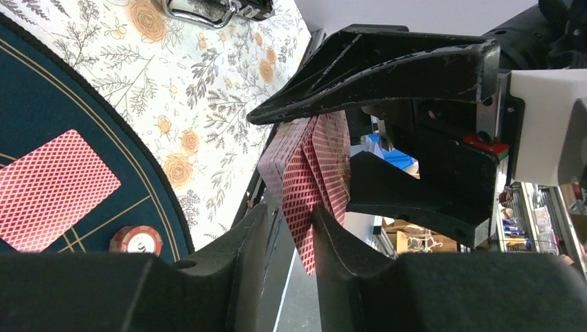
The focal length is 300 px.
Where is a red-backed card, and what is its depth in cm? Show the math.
Position in the image: (59, 180)
Opposite edges: (18, 159), (73, 225)
Size in the image = √((73 − 18)² + (225 − 159)²) = 86 px
True size ≈ 6.3 cm
Depth = focal length × true size / size in the image = 300 × 6.3 / 86 = 22.0 cm
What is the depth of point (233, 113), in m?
0.436
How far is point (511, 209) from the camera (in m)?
3.556
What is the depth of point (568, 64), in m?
0.157
